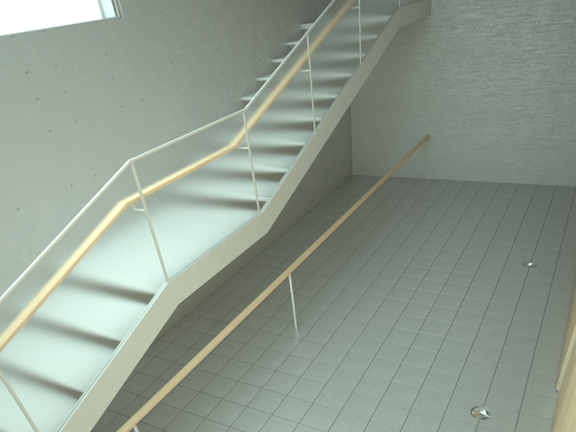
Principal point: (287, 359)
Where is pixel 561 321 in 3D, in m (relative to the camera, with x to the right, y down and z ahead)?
(3.27, -0.45, 5.72)

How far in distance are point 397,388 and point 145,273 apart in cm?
283

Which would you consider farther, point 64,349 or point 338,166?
point 338,166

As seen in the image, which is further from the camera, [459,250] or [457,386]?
[459,250]

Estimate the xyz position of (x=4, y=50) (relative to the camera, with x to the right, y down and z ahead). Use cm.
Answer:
(-238, -259, 401)

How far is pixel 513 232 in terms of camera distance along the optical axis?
302 inches

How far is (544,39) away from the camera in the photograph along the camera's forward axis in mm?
7804

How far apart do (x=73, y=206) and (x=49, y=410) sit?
8.21 feet

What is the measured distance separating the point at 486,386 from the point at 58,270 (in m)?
4.14

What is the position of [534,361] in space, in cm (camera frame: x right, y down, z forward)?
(269, 3, 521)

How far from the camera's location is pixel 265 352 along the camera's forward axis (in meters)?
5.91

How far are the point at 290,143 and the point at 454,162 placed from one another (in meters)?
5.58

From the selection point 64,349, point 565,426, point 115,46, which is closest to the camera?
point 565,426

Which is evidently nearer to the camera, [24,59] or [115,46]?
[24,59]

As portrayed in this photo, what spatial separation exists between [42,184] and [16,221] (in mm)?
457

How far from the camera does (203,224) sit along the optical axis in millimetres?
4368

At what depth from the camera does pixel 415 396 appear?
500 centimetres

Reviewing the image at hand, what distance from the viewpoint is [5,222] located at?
4333 mm

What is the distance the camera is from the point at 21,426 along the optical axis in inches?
126

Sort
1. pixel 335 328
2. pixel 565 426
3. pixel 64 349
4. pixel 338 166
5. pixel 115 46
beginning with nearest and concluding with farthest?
pixel 565 426
pixel 64 349
pixel 115 46
pixel 335 328
pixel 338 166

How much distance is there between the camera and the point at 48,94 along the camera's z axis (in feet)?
14.5

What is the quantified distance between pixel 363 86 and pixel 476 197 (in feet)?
10.6

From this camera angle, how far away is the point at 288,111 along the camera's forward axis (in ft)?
16.9
